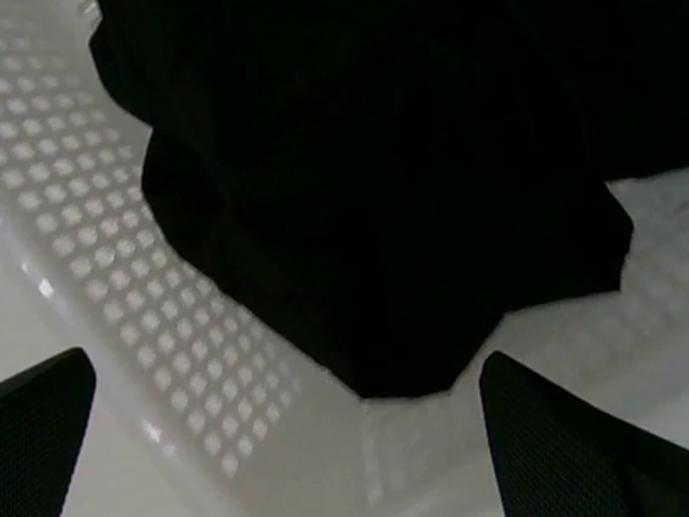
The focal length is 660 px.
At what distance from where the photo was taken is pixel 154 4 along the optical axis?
27.2cm

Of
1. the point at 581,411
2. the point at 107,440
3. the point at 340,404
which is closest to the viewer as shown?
the point at 581,411

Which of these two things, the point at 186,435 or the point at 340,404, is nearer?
the point at 186,435

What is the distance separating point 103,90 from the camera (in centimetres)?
30.6

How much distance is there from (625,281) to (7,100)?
25.3cm

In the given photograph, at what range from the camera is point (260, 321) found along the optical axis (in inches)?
11.34

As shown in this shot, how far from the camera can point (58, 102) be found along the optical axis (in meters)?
0.28

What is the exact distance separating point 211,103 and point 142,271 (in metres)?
0.07

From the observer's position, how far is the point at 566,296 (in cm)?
26.2

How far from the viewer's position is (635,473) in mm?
80

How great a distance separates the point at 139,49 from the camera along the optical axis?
28.5 centimetres

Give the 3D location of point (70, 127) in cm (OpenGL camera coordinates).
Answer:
(-11.8, 5.6, -27.9)

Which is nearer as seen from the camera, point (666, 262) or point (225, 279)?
point (666, 262)

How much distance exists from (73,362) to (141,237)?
5.86 inches

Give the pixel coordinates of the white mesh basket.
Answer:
(110, 277)

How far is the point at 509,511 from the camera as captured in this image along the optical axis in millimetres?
126

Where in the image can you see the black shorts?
[397, 127]

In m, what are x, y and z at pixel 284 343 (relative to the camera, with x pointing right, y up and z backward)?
(-0.028, -0.040, -0.301)

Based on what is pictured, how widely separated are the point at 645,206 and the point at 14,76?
0.26 meters
